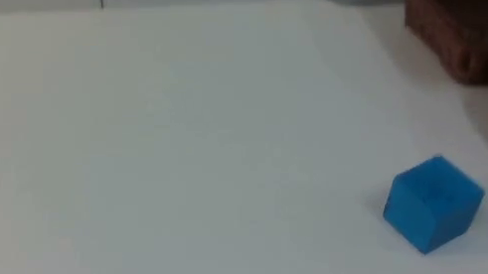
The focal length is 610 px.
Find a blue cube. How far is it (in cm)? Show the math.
Position in the image: (433, 204)
Opposite edges: (401, 235), (460, 171)
Apparent size = sqrt((460 - 401)**2 + (235 - 171)**2) = 87 px
Physical size ~ 6.9 cm
Depth = focal length * physical size / apparent size = 610 * 6.9 / 87 = 48.4 cm
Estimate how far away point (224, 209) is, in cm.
54.8
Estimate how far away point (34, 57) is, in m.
0.723
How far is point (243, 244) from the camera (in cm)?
52.1
